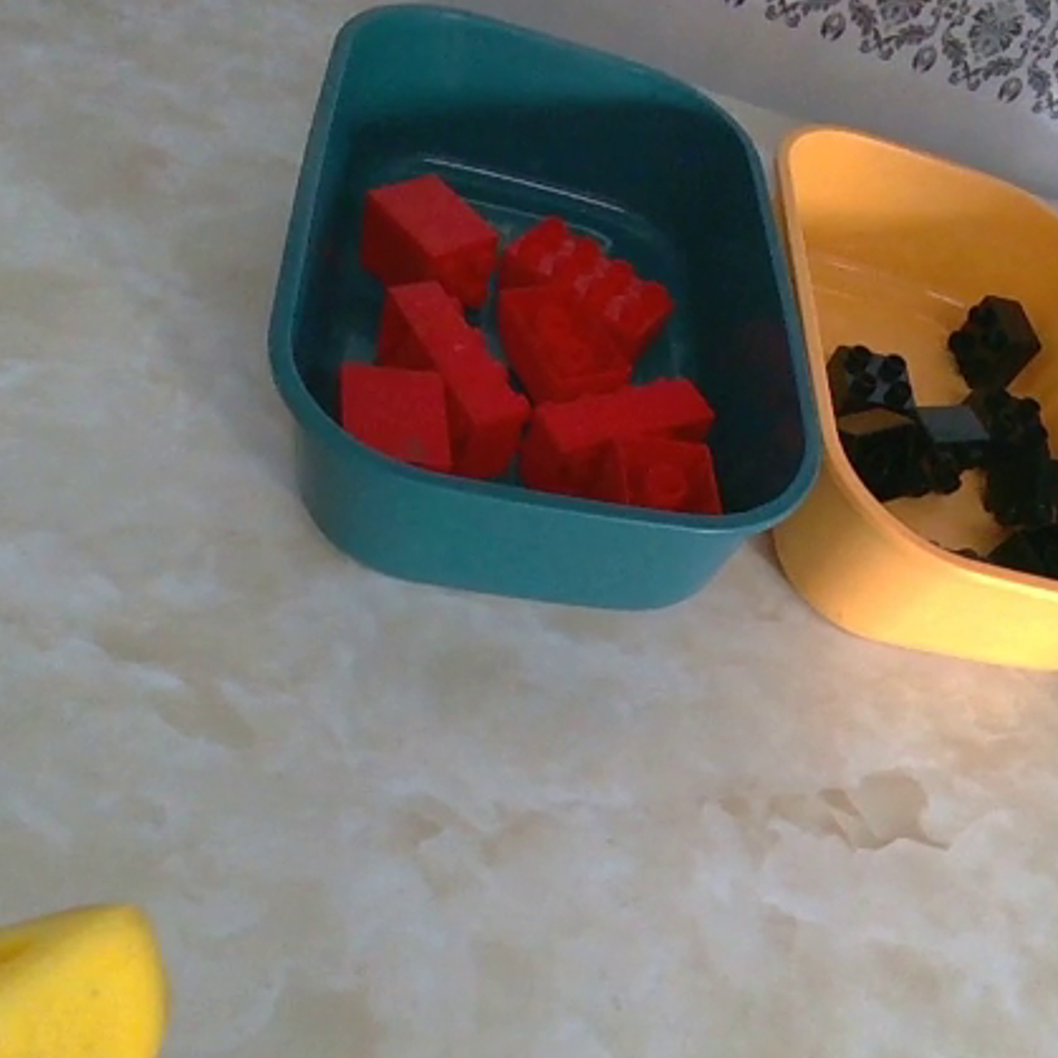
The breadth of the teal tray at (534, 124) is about 16.4 cm.
